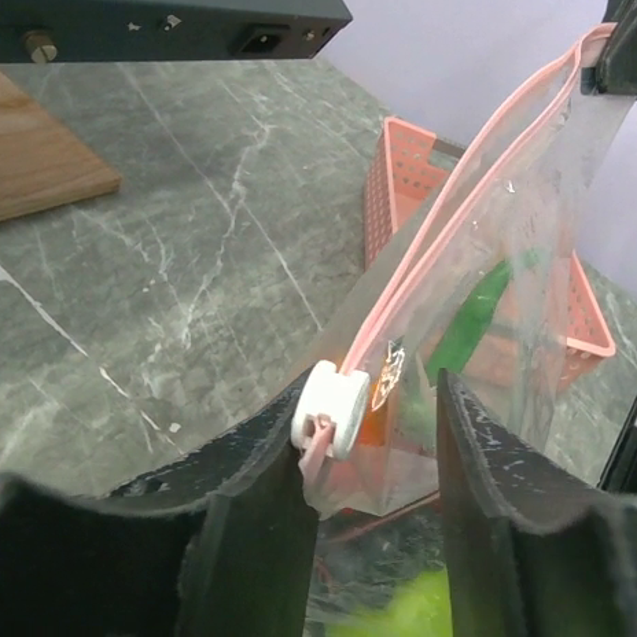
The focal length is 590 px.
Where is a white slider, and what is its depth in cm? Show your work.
Location: (331, 400)
Opposite edges: (297, 401), (361, 419)
Span in the image = √((361 - 297)² + (419 - 401)²) = 66 px
Real span ≈ 1.4 cm
Depth = focal length × real span / span in the image = 590 × 1.4 / 66 = 12.5 cm
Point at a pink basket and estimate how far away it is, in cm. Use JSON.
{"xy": [408, 164], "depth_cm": 67.8}
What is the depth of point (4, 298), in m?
0.39
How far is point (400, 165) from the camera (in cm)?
67.7
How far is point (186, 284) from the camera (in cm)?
46.2
